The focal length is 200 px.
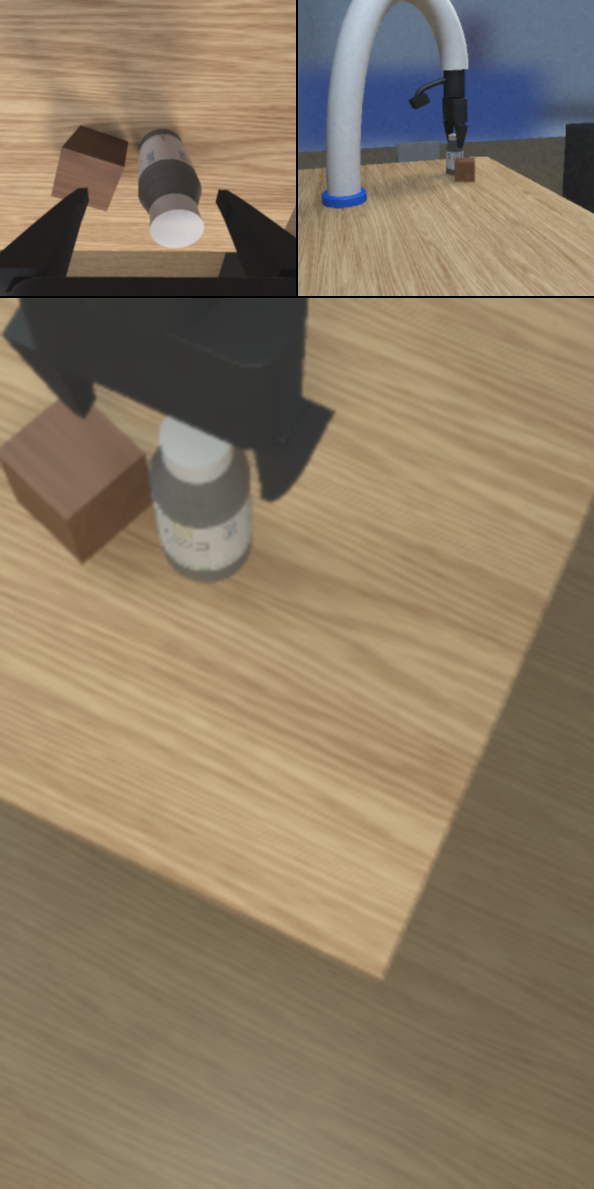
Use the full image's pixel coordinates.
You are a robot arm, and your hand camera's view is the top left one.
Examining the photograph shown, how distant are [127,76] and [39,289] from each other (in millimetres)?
153

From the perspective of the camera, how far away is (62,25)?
151 millimetres

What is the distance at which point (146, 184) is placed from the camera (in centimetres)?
12.8

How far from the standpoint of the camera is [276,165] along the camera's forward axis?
0.701 ft

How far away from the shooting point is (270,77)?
0.173 m

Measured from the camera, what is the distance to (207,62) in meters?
0.166

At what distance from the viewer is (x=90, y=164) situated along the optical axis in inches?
5.92

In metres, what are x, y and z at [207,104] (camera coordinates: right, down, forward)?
(0.054, -0.041, 0.182)

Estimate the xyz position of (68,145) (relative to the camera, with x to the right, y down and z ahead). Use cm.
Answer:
(-6.1, -0.2, 14.9)

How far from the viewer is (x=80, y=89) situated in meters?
0.173

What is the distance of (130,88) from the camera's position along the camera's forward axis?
174mm

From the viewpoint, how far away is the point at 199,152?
0.669 feet

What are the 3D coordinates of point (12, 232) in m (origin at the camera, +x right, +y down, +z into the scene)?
(-0.176, 0.108, 0.248)

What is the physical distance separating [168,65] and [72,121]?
0.332 ft

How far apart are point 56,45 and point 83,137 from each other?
77mm
